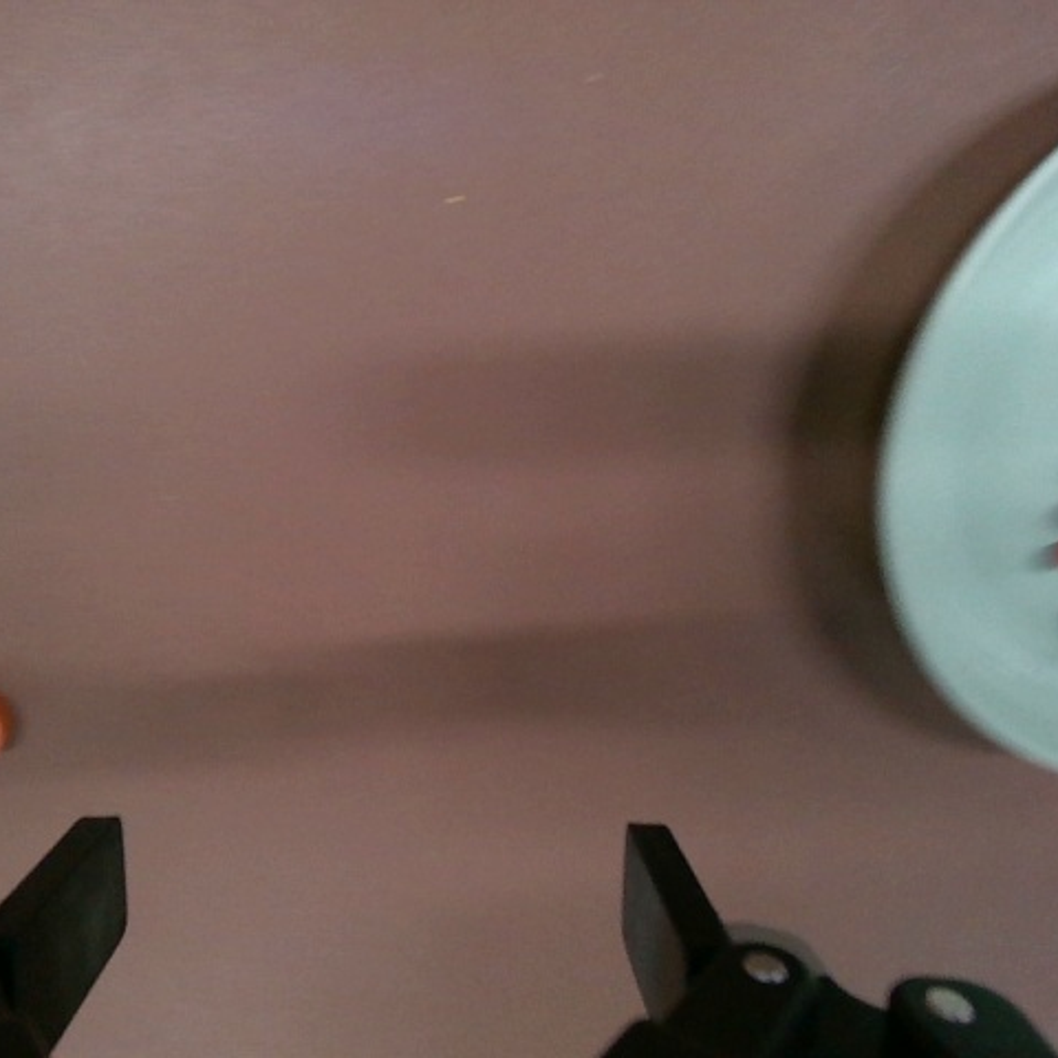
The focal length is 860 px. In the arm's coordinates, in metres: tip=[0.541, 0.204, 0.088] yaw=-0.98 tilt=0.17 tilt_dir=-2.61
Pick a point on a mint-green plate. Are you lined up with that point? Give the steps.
Mint-green plate: at (1017, 384)
Spot straight below the gripper: (401, 642)
Error right in the picture ≈ 0.164 m
Error up in the picture ≈ 0.076 m
Picture right, in the arm's axes = (cos(yaw), sin(yaw)) = (cos(-0.98), sin(-0.98)) = (0.557, -0.830)
Picture up, in the arm's axes = (-sin(yaw), cos(yaw)) = (0.830, 0.557)
Move = error right × picture right + error up × picture up = 0.164 × (0.557, -0.830) + 0.076 × (0.830, 0.557) = (0.154, -0.094) m
Target = tip + move = (0.541, 0.204) + (0.154, -0.094) = (0.695, 0.110) m
Length of the move = √(0.154² + (-0.094)²) = 0.180 m
Lined up (within 0.02 m)? 0.180 ≥ 0.02, so no
